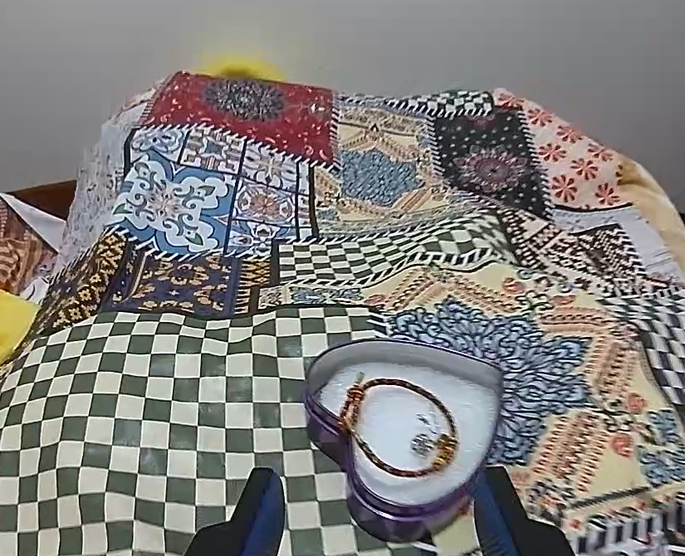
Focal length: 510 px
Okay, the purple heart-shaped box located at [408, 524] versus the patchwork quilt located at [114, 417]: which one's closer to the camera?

the purple heart-shaped box

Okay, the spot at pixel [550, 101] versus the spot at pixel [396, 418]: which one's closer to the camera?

the spot at pixel [396, 418]

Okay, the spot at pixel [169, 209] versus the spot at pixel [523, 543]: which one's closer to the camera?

the spot at pixel [523, 543]

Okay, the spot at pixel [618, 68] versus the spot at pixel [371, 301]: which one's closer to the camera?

the spot at pixel [371, 301]

